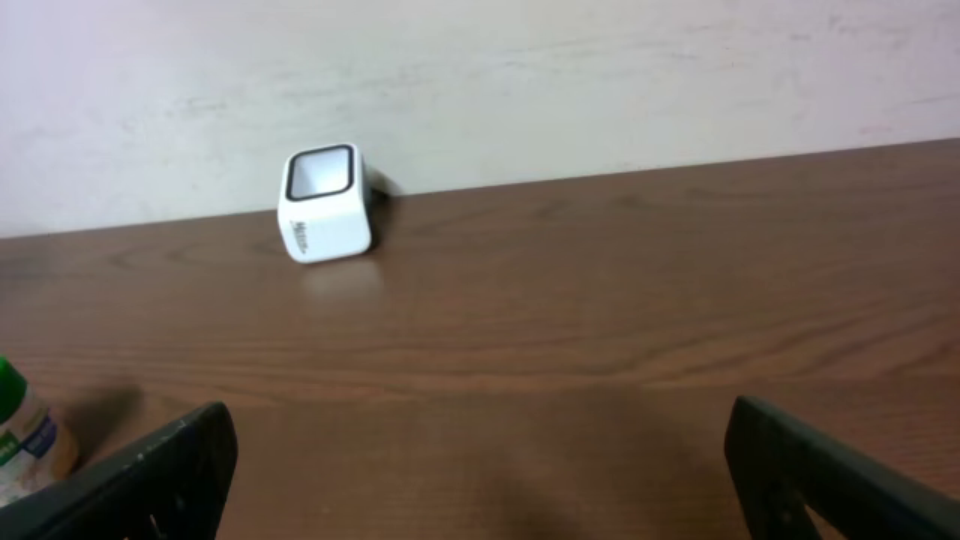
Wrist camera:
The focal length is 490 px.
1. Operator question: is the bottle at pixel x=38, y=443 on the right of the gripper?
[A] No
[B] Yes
[A]
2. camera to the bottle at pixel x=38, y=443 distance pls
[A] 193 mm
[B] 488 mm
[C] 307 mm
[C]
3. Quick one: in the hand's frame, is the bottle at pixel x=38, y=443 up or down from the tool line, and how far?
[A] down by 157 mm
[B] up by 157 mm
[A]
